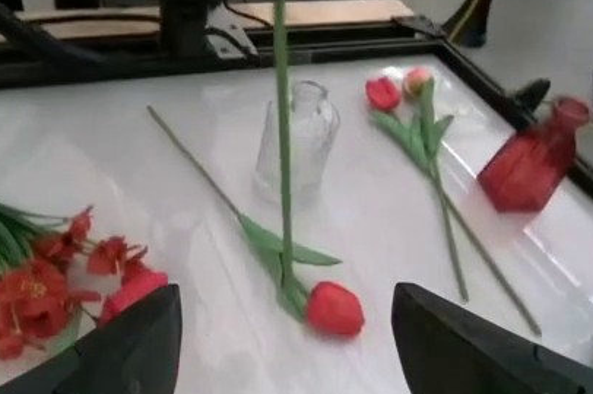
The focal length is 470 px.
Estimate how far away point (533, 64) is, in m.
2.540
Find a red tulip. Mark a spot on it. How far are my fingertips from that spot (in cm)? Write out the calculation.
Where the fingertips would meet: pixel (290, 305), depth ≈ 10.9 cm
Red tulip: pixel (333, 308), depth ≈ 34.2 cm
Ahead = object depth − fingertip depth = 34.2 − 10.9 = 23.3 cm
Right of the fingertips ≈ 5.4 cm
Down from the fingertips ≈ 4.2 cm
Total distance = √(ahead² + right² + down²) = √(23.3² + 5.4² + 4.2²) = 24.3 cm
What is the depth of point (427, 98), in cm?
54.4
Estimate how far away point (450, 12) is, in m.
2.864
